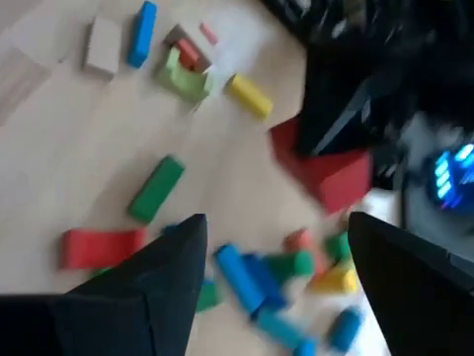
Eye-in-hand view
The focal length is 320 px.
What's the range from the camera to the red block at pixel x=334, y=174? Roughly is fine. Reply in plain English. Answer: Around 161 millimetres.
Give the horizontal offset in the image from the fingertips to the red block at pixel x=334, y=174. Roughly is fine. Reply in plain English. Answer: That's 35 millimetres right.
